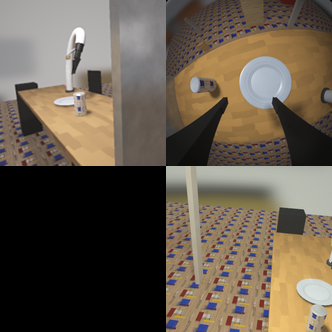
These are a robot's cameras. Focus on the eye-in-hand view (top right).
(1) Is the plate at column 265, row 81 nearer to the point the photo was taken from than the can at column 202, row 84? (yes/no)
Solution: no
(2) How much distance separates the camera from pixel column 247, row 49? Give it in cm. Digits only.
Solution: 31.9
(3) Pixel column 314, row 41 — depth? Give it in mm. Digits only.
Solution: 259
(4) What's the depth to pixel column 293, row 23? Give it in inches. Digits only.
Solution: 39.3
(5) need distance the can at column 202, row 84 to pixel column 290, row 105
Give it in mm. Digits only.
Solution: 379
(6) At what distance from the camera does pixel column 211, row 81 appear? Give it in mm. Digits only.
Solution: 300
